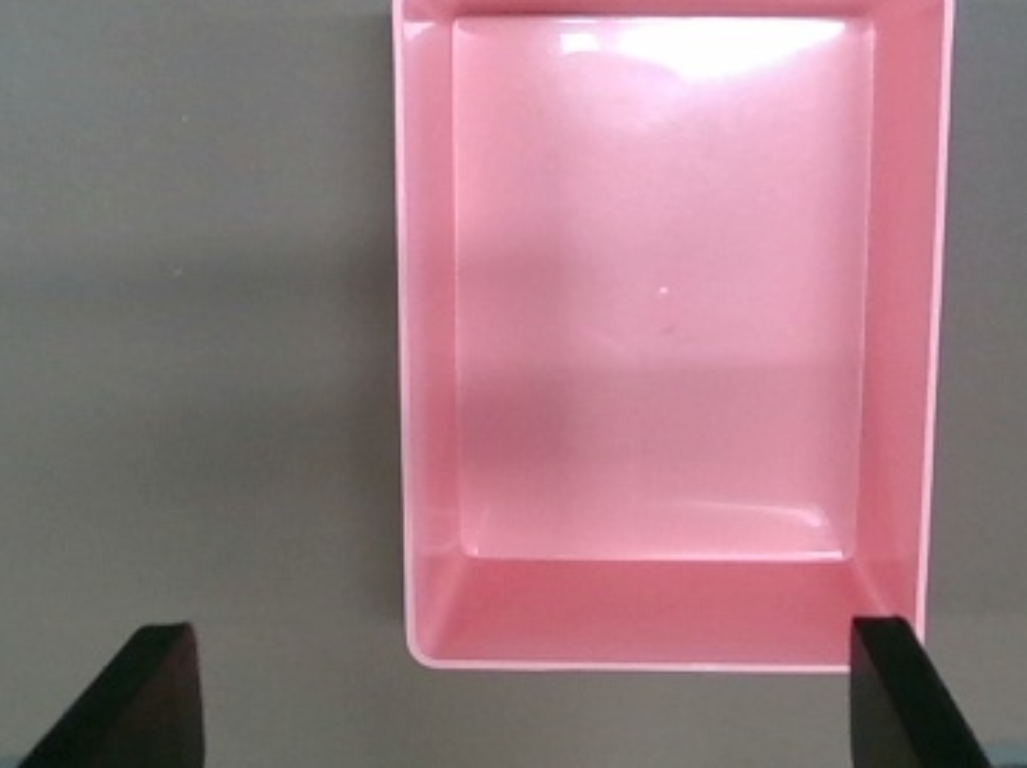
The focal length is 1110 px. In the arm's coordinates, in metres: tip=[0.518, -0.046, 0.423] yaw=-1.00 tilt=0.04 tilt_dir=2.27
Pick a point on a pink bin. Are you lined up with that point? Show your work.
Pink bin: at (669, 177)
Spot straight below the gripper: (603, 253)
Offset right in the image ≈ 0.035 m
Offset up in the image ≈ 0.039 m
Image right, in the arm's axes = (cos(yaw), sin(yaw)) = (cos(-1.00), sin(-1.00)) = (0.540, -0.841)
Image up, in the arm's axes = (-sin(yaw), cos(yaw)) = (0.841, 0.540)
Move = offset right · image right + offset up · image up = 0.035 · (0.540, -0.841) + 0.039 · (0.841, 0.540) = (0.052, -0.008) m
New position = tip + move = (0.518, -0.046) + (0.052, -0.008) = (0.570, -0.054) m
Distance to move = √(0.052² + (-0.008)²) = 0.053 m
Lined up (within 0.02 m)? 0.053 ≥ 0.02, so no
